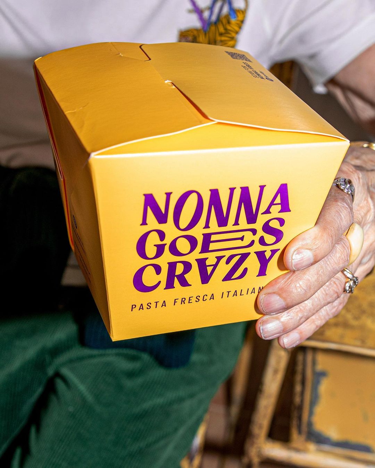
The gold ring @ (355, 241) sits 30.9 cm from the camera.
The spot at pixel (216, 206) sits 23.9 cm from the camera.
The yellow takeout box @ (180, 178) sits 22.8 cm from the camera.
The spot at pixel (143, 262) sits 24.6 cm from the camera.
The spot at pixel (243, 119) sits 23.2 cm from the camera.
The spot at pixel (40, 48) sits 38.4 cm from the camera.
